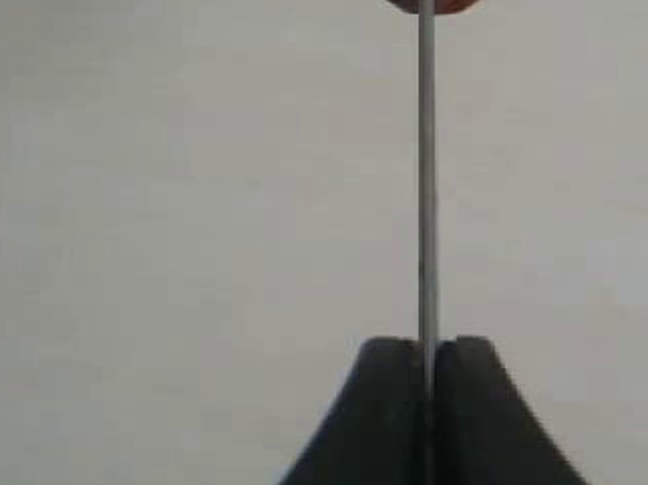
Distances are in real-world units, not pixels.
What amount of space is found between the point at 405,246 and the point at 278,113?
4.7 centimetres

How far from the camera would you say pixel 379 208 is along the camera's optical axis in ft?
0.825

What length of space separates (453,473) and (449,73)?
0.173 meters

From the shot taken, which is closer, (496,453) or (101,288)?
(496,453)

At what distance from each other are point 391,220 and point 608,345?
2.47 inches

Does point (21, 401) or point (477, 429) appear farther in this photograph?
point (21, 401)

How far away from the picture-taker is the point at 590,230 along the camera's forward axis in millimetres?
248

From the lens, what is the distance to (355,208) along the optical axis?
0.252 metres

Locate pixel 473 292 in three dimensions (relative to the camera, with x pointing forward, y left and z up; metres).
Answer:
(0.250, -0.038, -0.013)

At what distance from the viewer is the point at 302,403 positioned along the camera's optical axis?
25.2 centimetres

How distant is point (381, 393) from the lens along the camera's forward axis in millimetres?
102

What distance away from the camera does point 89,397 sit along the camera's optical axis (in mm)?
255

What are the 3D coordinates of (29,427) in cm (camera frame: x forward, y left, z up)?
(25.6, 7.0, -4.4)

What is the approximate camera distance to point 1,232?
257 millimetres

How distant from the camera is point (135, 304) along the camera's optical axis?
25.5 cm

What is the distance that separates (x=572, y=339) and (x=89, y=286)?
0.396 feet

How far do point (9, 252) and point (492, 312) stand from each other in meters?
0.121

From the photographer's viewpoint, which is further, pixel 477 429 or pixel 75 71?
pixel 75 71

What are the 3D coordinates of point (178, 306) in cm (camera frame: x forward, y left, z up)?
(25.4, 3.6, -1.6)

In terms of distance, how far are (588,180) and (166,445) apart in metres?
0.124

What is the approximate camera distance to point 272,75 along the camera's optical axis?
25.4 centimetres
